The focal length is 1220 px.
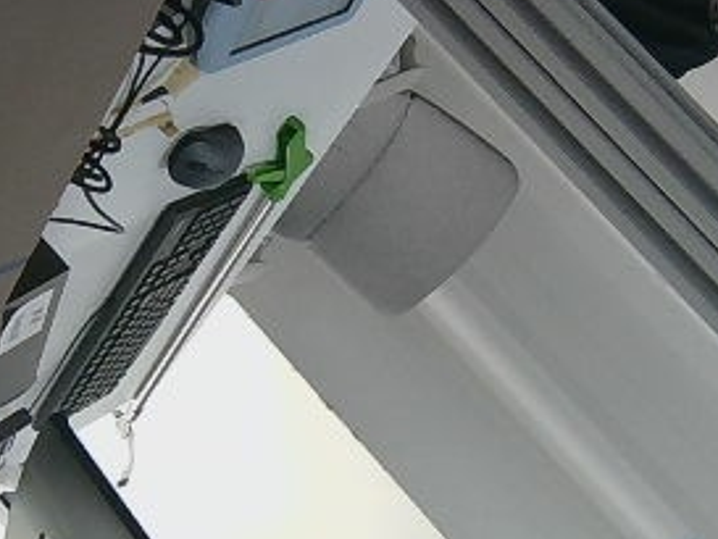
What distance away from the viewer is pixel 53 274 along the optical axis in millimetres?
1048

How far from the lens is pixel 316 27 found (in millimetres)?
1125

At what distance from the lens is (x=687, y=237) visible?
55.2cm

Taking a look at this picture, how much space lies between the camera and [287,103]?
4.384 feet

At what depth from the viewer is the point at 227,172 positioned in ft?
4.111

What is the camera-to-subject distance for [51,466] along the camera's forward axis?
1.134 meters

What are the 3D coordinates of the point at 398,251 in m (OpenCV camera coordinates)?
(0.074, -0.034, 2.309)

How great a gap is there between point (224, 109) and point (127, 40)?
493mm

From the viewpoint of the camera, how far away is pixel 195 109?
45.84 inches

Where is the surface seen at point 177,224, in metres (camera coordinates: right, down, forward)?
(-0.196, -0.048, 1.326)

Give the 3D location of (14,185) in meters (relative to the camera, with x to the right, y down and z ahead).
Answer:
(-0.214, -0.052, 0.768)

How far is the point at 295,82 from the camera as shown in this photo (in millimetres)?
1298

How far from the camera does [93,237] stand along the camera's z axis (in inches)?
48.32
